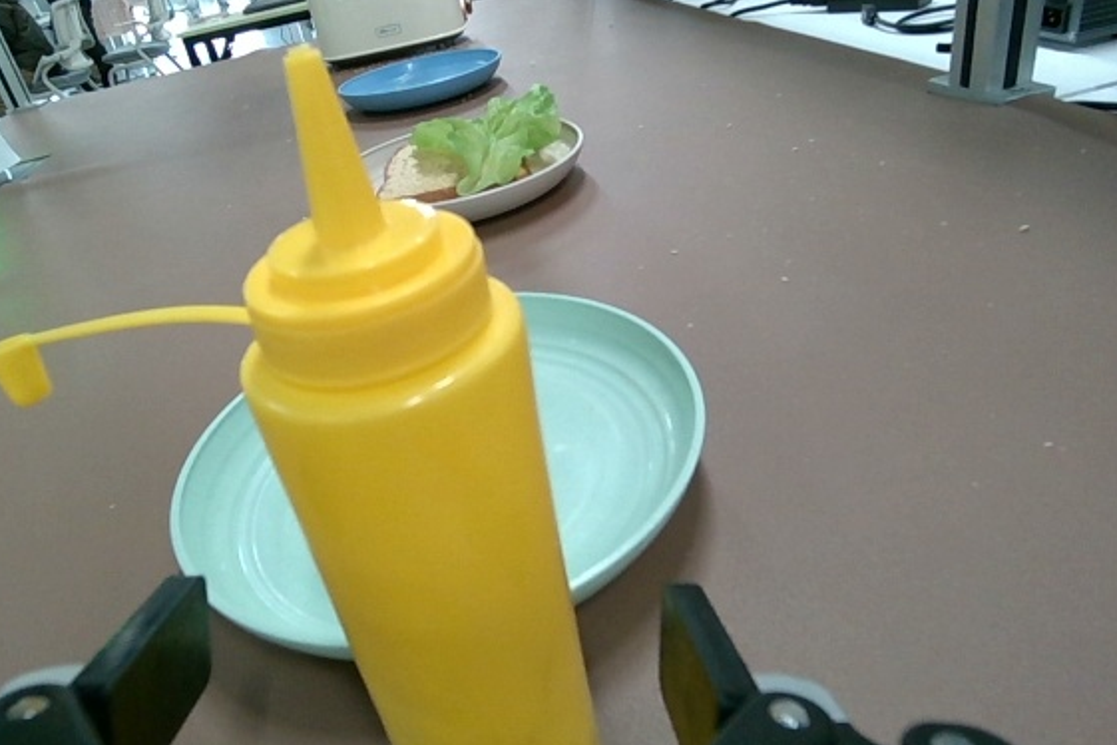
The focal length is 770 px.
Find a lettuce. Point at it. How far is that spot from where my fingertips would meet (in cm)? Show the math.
Where the fingertips would meet: pixel (442, 599), depth ~ 16.4 cm
Lettuce: pixel (484, 146), depth ~ 56.2 cm
Forward = object depth - fingertip depth = 56.2 - 16.4 = 39.8 cm
Right of the fingertips ~ 0.5 cm
Down from the fingertips ~ -18.5 cm
Total distance = sqrt(forward**2 + right**2 + down**2) = sqrt(39.8**2 + 0.5**2 + (-18.5)**2) = 43.9 cm
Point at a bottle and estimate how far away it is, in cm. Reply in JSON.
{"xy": [389, 365], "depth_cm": 10.7}
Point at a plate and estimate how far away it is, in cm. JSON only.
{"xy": [618, 389], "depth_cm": 31.5}
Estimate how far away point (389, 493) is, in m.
0.114
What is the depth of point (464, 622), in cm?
13.1
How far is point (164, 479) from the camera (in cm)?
34.0
